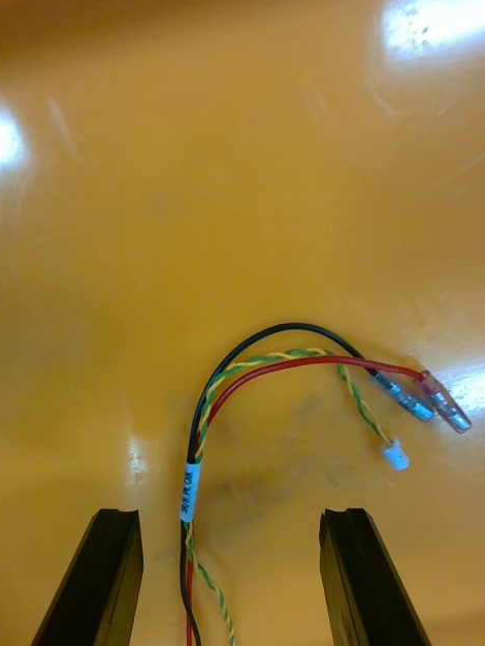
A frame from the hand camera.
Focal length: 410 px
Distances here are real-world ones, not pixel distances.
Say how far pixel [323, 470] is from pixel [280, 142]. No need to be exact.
0.10 metres or so.
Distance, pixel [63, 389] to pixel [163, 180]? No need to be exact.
0.06 metres
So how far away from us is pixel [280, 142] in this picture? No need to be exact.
0.09 metres, roughly.
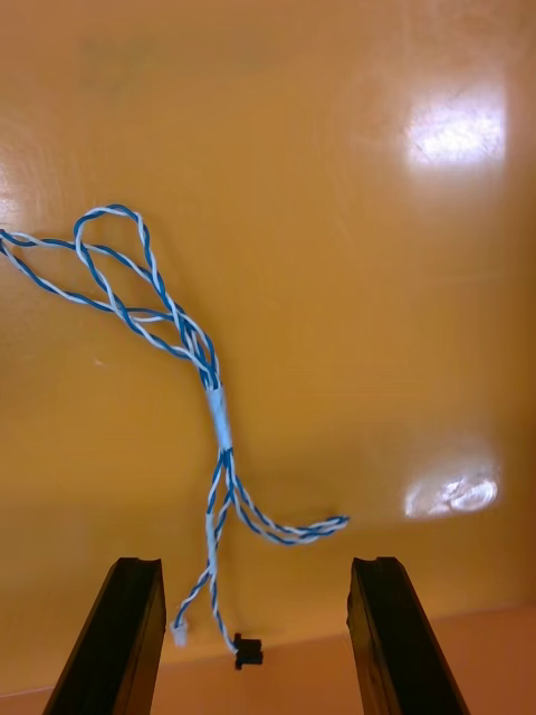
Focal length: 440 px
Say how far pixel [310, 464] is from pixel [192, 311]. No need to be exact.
0.07 metres or so.
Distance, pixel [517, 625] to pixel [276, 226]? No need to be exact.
0.18 metres
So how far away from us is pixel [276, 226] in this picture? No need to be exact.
0.13 metres, roughly.
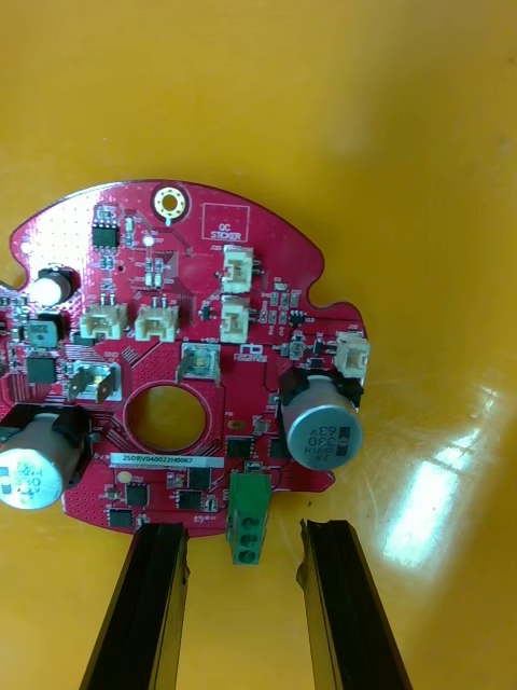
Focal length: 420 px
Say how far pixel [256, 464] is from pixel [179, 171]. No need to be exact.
0.07 metres or so.
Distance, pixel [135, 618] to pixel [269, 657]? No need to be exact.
0.07 metres
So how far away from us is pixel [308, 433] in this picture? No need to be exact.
0.08 metres, roughly.
